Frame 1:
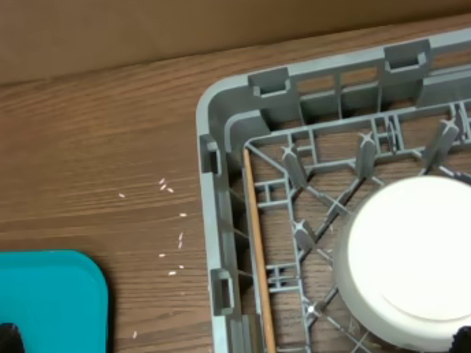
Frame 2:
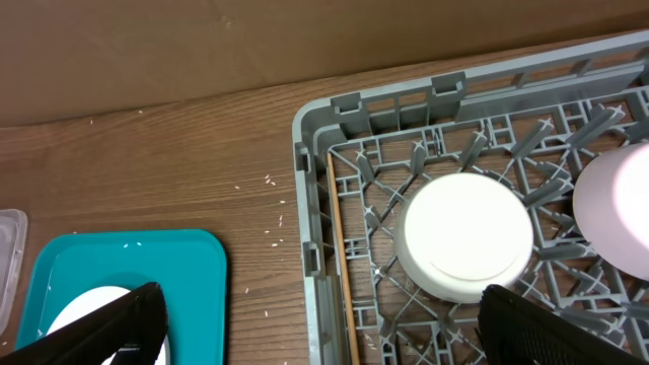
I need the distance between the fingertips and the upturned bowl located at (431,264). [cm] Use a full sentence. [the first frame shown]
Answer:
The distance from the fingertips to the upturned bowl located at (431,264) is 20.4 centimeters.
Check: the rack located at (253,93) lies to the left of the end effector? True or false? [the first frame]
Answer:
False.
